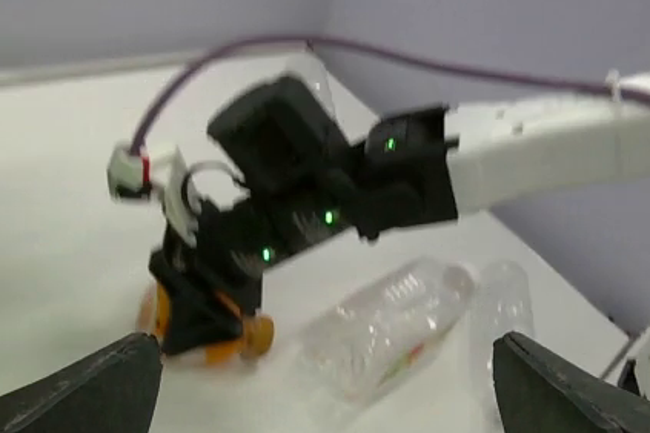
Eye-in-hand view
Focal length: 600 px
> Along the direction of approach, how far does the bottle at column 366, row 343 lie ahead of the tips (millimetres)?
214 millimeters
> what sideways move puts the gripper in line with the bottle at column 366, row 343 (millimetres)?
right: 23 millimeters
